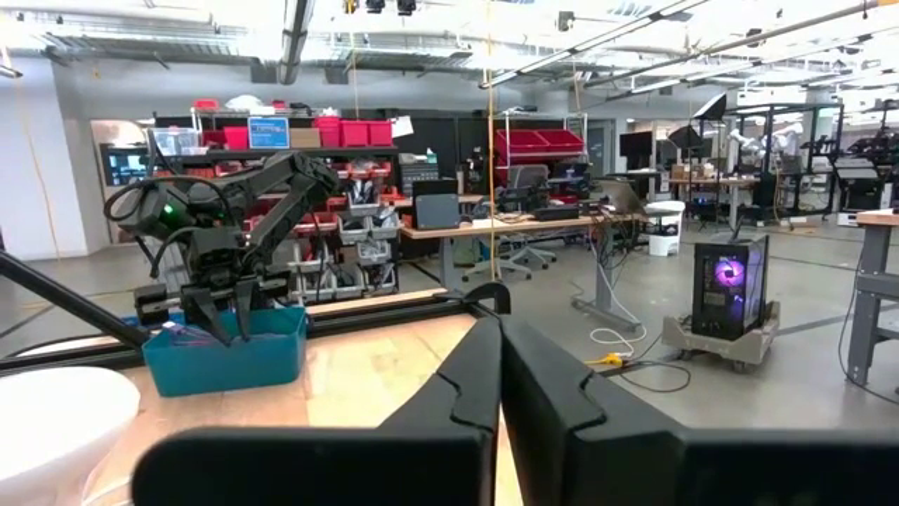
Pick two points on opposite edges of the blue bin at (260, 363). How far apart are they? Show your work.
True size ~ 18.5 cm
Edge pixels: (146, 361), (303, 341)
Apparent size = sqrt((303 - 146)**2 + (361 - 341)**2) = 158 px
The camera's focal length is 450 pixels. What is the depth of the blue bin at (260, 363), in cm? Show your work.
Distance = focal length * true size / apparent size = 450 * 18.5 / 158 = 52.7 cm
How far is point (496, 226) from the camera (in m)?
2.550
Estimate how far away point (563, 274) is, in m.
4.491
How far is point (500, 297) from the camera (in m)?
0.861
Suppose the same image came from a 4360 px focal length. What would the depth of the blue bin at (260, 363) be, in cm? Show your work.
Distance = focal length * true size / apparent size = 4360 * 18.5 / 158 = 510.5 cm
